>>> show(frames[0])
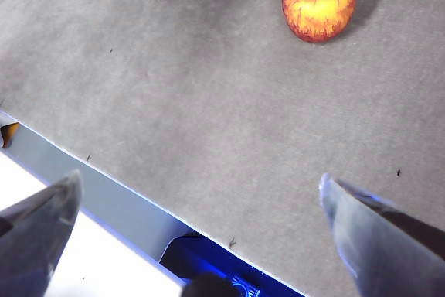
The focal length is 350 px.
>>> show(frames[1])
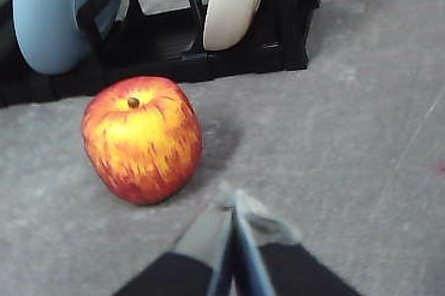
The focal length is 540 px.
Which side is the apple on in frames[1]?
Left
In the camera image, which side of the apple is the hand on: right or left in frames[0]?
Left
